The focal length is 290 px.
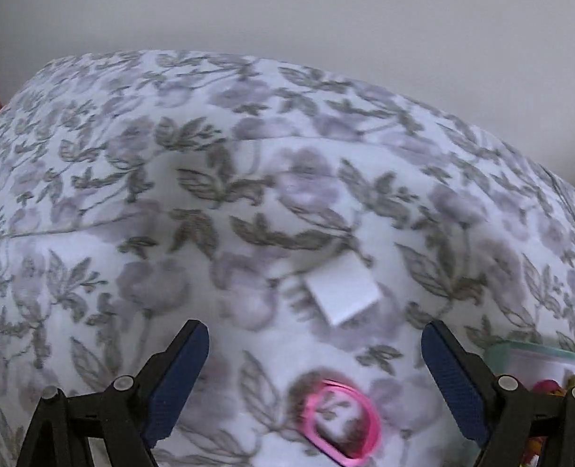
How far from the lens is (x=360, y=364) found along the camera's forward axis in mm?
188

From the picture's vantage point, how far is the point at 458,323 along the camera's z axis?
0.200m

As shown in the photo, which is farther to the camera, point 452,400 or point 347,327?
point 347,327

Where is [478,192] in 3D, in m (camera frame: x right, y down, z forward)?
(0.203, -0.046, 0.260)

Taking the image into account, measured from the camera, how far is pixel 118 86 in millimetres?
332

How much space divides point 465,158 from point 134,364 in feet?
1.262

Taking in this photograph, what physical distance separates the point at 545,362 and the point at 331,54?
1.440ft

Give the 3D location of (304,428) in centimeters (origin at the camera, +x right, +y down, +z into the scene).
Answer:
(0.8, 12.4, 15.4)

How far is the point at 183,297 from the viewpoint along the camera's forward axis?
20.6 cm

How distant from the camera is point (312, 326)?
0.656 ft

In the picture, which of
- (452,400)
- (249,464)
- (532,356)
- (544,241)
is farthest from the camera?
(544,241)

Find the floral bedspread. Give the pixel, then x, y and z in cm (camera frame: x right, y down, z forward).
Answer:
(219, 203), at (-5.8, -2.6, 24.2)

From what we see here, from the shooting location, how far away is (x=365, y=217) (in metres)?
0.241

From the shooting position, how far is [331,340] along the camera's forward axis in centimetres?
19.5

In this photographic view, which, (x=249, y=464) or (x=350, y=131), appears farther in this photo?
(x=350, y=131)

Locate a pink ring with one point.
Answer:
(343, 424)

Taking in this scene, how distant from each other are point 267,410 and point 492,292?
0.216 meters

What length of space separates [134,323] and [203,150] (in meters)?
0.172

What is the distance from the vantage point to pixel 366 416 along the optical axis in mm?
170
